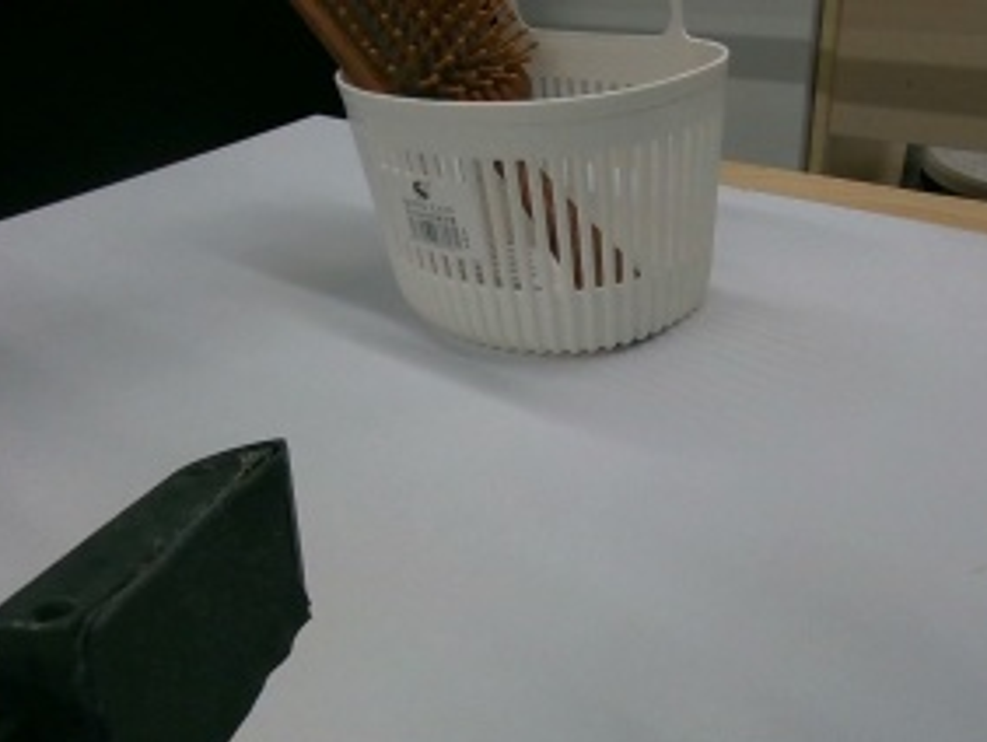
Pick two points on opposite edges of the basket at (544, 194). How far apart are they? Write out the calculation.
Real span ≈ 13.5 cm
Opposite edges: (387, 232), (717, 155)
Span in pixels = √((717 - 387)² + (232 - 155)²) = 339 px
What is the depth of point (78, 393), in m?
0.32
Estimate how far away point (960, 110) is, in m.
1.29
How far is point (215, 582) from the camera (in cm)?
7.3
